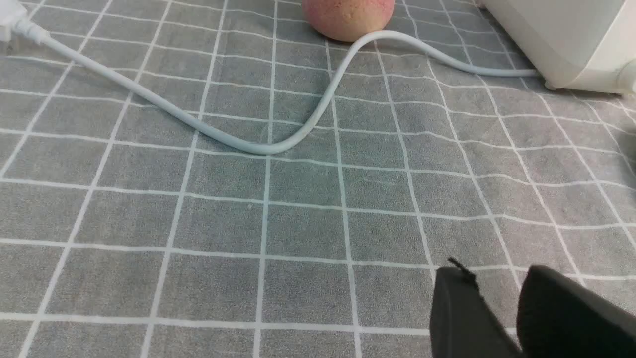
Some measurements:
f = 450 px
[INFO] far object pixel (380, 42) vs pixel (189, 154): pixel (380, 42)
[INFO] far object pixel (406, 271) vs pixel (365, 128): pixel (365, 128)
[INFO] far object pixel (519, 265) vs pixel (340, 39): pixel (340, 39)
